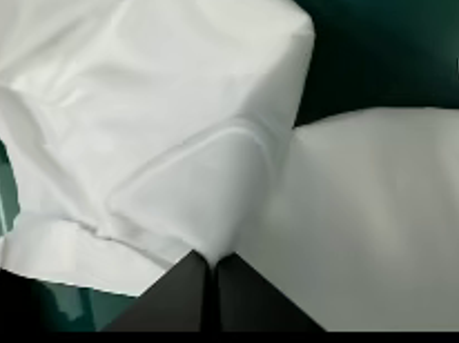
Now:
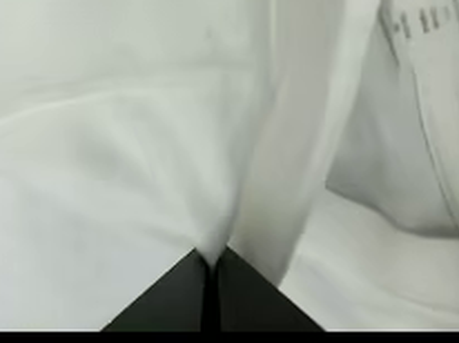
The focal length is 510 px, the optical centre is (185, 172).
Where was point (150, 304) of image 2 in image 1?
on the gripper
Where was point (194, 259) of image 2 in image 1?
on the gripper
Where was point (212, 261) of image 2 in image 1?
on the gripper
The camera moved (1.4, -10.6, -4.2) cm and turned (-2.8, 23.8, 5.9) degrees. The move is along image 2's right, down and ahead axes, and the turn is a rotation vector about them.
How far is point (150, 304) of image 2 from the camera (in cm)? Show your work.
Match in image 1: it moves with the camera, so can't triangulate
Estimated depth ≈ 11.7 cm
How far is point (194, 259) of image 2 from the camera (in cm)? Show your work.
Match in image 1: it moves with the camera, so can't triangulate
Estimated depth ≈ 14.7 cm
